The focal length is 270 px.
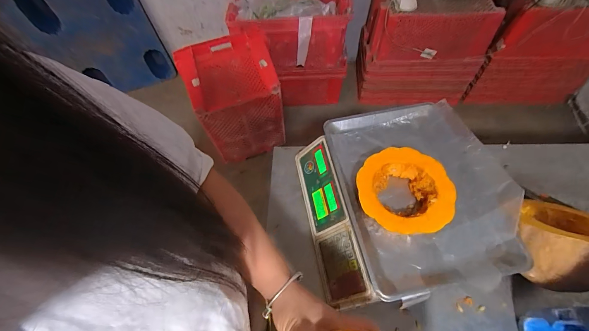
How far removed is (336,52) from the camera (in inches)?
61.91

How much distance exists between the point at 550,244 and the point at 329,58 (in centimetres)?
141.8

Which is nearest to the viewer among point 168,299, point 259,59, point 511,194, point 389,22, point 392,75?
point 168,299

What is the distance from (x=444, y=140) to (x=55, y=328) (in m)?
0.588

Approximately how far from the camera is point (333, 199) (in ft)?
1.724

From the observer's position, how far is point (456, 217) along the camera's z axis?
458mm

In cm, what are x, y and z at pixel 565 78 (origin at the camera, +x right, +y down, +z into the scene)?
(176.9, -56.8, 175.1)

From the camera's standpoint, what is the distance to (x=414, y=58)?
1.519 metres

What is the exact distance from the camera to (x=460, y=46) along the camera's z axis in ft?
4.629

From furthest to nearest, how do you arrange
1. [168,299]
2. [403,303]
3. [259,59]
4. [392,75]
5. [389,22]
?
1. [392,75]
2. [389,22]
3. [259,59]
4. [403,303]
5. [168,299]

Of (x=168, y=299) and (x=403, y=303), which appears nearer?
(x=168, y=299)

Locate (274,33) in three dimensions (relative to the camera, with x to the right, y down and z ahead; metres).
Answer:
(-0.099, -0.666, 1.353)

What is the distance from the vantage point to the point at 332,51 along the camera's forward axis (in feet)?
5.080

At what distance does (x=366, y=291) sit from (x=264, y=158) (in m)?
1.410

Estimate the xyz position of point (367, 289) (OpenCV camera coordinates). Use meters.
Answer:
(0.115, 0.197, 0.425)

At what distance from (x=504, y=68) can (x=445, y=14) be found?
1.703 ft

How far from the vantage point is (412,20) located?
1363 millimetres

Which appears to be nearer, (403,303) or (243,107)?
(403,303)

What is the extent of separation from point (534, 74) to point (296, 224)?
6.009 feet

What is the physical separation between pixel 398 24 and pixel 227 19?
2.899ft

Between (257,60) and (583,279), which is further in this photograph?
(257,60)

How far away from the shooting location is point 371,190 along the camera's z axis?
436mm

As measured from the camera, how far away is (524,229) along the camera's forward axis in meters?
0.422
